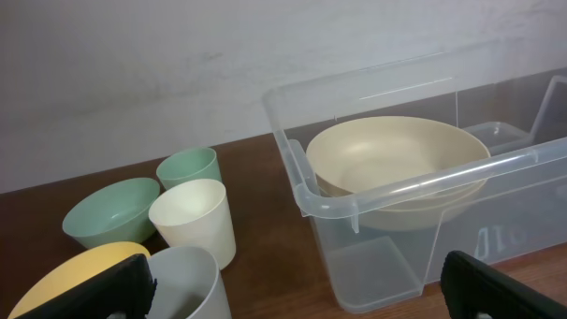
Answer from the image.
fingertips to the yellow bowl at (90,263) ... 31.7 cm
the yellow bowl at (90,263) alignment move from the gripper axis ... left: 21.9 cm; down: 16.1 cm
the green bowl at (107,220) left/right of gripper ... left
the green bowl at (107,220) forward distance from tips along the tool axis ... 28.0 cm
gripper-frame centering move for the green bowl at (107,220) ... left: 27.8 cm; down: 19.4 cm
